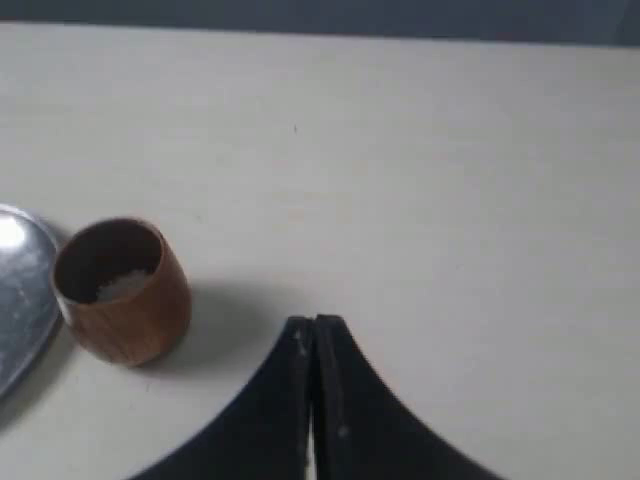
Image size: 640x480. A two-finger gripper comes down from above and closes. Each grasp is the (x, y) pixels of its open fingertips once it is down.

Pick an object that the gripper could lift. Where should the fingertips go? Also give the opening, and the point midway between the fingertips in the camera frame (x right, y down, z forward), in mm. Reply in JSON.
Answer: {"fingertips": [[50, 328], [189, 257]], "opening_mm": 90, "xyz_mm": [-124, 45, 315]}

